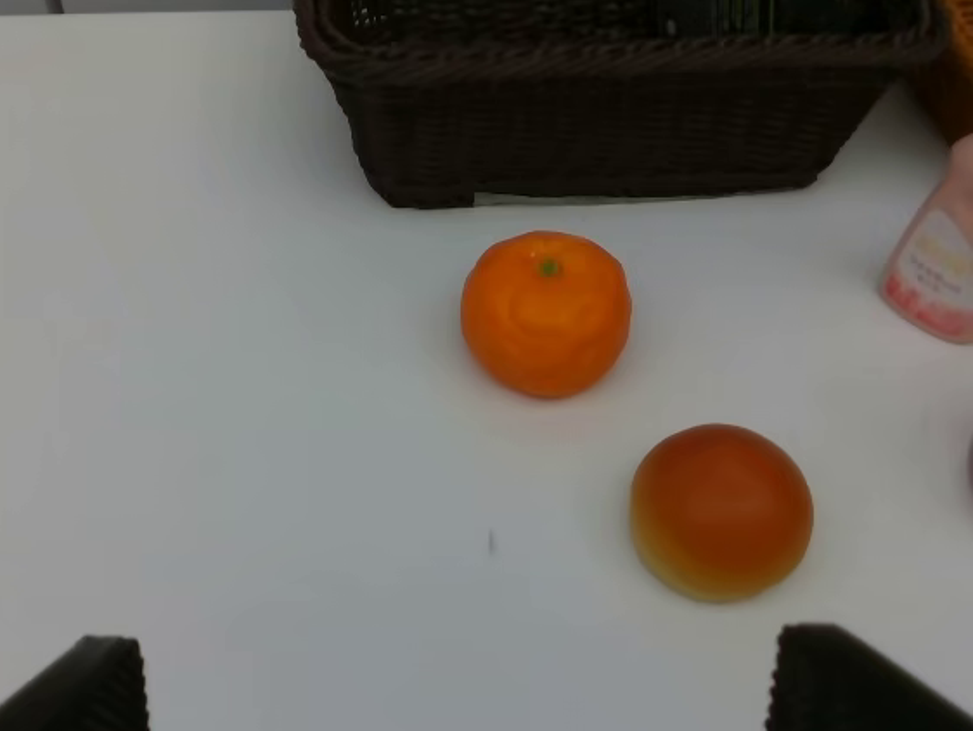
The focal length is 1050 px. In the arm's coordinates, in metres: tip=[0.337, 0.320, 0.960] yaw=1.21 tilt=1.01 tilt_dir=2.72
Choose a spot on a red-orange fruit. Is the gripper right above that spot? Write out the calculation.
Red-orange fruit: at (724, 511)
Going straight down, the gripper lands: below the picture
Gap right in the picture ≈ 0.117 m
Gap up in the picture ≈ 0.127 m
Picture right, in the arm's axes = (cos(yaw), sin(yaw)) = (cos(1.21), sin(1.21)) = (0.353, 0.936)
Picture up, in the arm's axes = (-sin(yaw), cos(yaw)) = (-0.936, 0.353)
Move = gap right * picture right + gap up * picture up = 0.117 * (0.353, 0.936) + 0.127 * (-0.936, 0.353) = (-0.078, 0.154) m
Target = tip + move = (0.337, 0.320) + (-0.078, 0.154) = (0.259, 0.474) m
Distance to move = sqrt((-0.078)^2 + 0.154^2) = 0.173 m
Lined up (within 0.02 m)? 0.173 >= 0.02, so no
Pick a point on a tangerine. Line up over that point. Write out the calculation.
Tangerine: at (547, 310)
Going straight down, the gripper lands: below the picture
Gap right in the picture ≈ 0.065 m
Gap up in the picture ≈ 0.220 m
Picture right, in the arm's axes = (cos(yaw), sin(yaw)) = (cos(1.21), sin(1.21)) = (0.353, 0.936)
Picture up, in the arm's axes = (-sin(yaw), cos(yaw)) = (-0.936, 0.353)
Move = gap right * picture right + gap up * picture up = 0.065 * (0.353, 0.936) + 0.220 * (-0.936, 0.353) = (-0.183, 0.139) m
Target = tip + move = (0.337, 0.320) + (-0.183, 0.139) = (0.154, 0.459) m
Distance to move = sqrt((-0.183)^2 + 0.139^2) = 0.230 m
Lined up to begin with (within 0.02 m)? 0.230 >= 0.02, so no
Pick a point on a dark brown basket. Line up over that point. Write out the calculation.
Dark brown basket: at (608, 141)
Going straight down, the gripper lands: below the picture
Gap right in the picture ≈ 0.099 m
Gap up in the picture ≈ 0.319 m
Picture right, in the arm's axes = (cos(yaw), sin(yaw)) = (cos(1.21), sin(1.21)) = (0.353, 0.936)
Picture up, in the arm's axes = (-sin(yaw), cos(yaw)) = (-0.936, 0.353)
Move = gap right * picture right + gap up * picture up = 0.099 * (0.353, 0.936) + 0.319 * (-0.936, 0.353) = (-0.264, 0.205) m
Target = tip + move = (0.337, 0.320) + (-0.264, 0.205) = (0.073, 0.525) m
Distance to move = sqrt((-0.264)^2 + 0.205^2) = 0.334 m
Lined up to begin with (within 0.02 m)? 0.334 >= 0.02, so no
